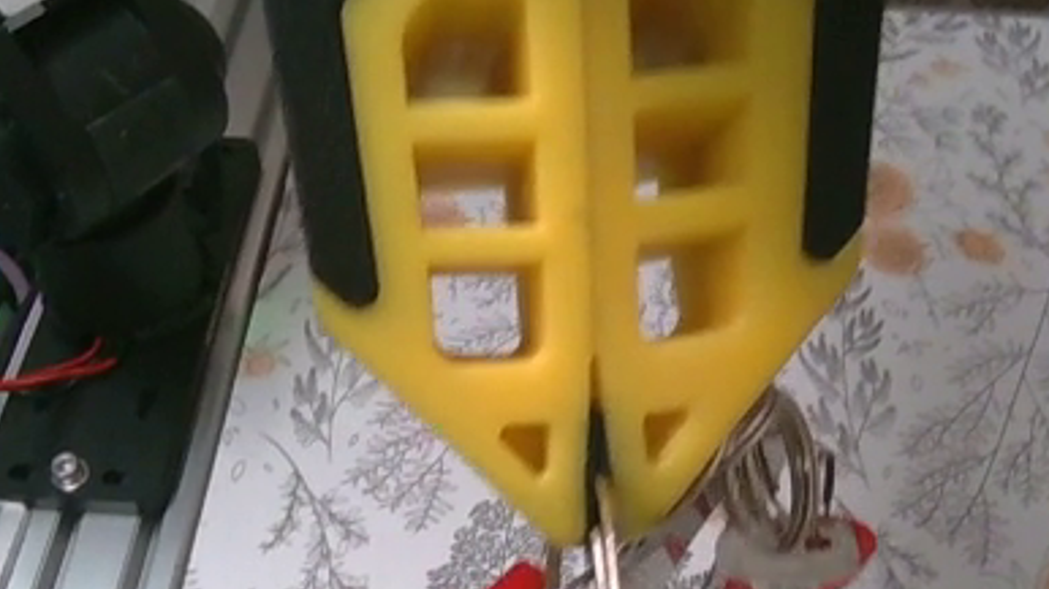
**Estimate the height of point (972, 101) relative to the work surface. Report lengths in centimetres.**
0.0 cm

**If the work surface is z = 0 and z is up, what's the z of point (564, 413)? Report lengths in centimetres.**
25.3 cm

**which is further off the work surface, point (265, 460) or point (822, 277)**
Point (822, 277)

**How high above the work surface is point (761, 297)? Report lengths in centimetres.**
26.1 cm

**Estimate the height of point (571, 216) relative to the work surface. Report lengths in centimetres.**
27.0 cm

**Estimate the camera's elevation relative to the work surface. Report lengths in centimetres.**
33.6 cm

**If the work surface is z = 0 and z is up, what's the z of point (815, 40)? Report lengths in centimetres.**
28.1 cm

